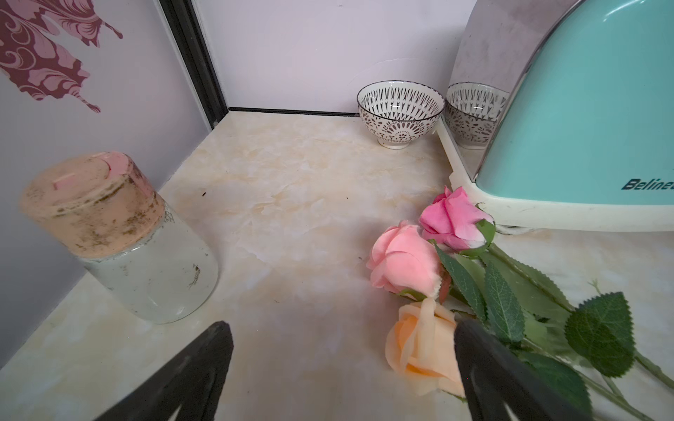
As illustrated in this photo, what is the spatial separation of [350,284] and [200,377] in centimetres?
13.9

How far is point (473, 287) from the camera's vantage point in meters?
0.154

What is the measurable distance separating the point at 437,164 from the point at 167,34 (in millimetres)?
422

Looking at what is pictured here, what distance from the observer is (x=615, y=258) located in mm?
217

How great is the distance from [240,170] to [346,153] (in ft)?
0.469

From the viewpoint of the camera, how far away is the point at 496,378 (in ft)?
0.227

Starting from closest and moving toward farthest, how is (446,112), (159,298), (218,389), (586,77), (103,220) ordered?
(218,389) < (103,220) < (586,77) < (159,298) < (446,112)

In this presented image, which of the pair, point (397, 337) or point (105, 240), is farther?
point (397, 337)

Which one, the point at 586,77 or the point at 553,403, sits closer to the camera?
the point at 553,403

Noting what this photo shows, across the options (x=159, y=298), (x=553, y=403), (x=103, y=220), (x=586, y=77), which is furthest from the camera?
(x=159, y=298)

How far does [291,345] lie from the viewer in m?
0.171

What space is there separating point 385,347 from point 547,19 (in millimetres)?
231

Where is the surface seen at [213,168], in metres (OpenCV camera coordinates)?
(-0.166, -0.043, 0.309)

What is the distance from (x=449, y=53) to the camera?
1.155 feet

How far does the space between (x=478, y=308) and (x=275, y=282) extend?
0.153m

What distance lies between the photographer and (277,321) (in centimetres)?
18.2

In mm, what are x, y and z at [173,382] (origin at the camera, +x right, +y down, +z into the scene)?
(-44, 45, 62)

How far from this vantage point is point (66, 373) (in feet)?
0.526

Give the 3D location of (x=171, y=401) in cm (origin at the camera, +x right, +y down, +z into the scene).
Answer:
(-4.4, 4.8, 6.1)

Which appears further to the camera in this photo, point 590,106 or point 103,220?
point 590,106

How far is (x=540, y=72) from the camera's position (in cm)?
15.6

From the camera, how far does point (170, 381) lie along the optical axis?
0.062 metres

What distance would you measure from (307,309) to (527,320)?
0.161 m
